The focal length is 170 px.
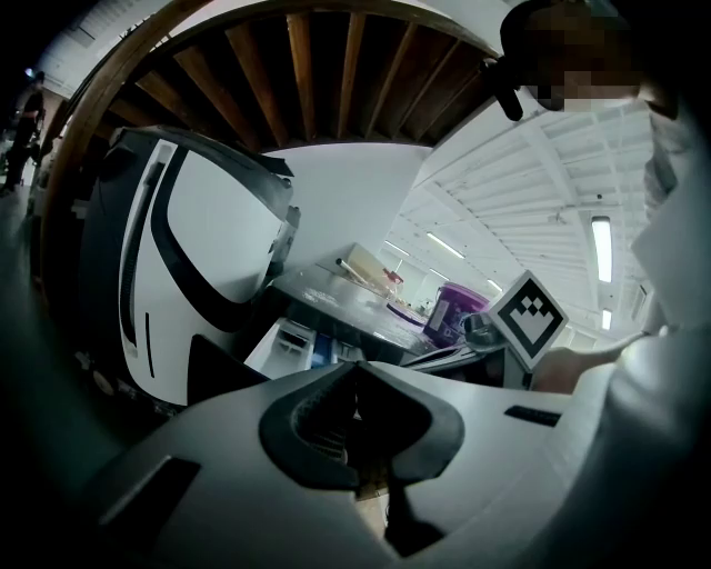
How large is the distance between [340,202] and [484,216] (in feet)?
7.975

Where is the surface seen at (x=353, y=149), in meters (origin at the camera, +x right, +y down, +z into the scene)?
(0.008, -1.312, 1.424)

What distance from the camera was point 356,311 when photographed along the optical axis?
1.124ft

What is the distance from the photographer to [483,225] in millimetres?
2495

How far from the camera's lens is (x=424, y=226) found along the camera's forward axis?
392.8 cm

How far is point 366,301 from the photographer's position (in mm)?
501

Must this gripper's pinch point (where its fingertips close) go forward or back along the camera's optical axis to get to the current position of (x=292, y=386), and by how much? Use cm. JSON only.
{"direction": "back", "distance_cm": 3.9}

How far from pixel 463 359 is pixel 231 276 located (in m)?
0.505

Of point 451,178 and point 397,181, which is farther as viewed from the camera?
point 451,178

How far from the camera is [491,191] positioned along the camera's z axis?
1.696 metres

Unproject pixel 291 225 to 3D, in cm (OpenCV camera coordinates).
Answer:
(-43.2, -39.7, 111.5)

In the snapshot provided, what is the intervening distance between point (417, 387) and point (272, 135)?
1.776 meters

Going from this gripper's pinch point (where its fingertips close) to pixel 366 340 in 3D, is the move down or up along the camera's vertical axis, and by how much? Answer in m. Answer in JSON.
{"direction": "down", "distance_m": 0.045}

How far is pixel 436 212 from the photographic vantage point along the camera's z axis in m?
3.025

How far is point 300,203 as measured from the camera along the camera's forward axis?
1.485m

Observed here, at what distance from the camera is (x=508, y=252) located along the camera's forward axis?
2680 mm

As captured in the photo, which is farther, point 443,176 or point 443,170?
point 443,176

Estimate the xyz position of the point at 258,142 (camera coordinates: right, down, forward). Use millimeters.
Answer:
(-882, -1292, 1179)

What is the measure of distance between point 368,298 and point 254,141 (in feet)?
5.646

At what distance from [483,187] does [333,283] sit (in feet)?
8.176

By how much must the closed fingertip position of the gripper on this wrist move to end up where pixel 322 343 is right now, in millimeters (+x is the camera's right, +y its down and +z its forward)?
(-57, 48, 151)

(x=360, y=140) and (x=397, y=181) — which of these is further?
(x=397, y=181)

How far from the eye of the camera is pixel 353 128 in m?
1.261

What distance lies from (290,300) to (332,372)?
180 millimetres

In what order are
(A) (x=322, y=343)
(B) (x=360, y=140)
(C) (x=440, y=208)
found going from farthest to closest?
(C) (x=440, y=208) → (B) (x=360, y=140) → (A) (x=322, y=343)

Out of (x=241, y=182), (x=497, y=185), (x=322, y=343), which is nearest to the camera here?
(x=322, y=343)

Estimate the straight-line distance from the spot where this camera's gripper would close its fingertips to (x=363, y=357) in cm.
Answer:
17.9
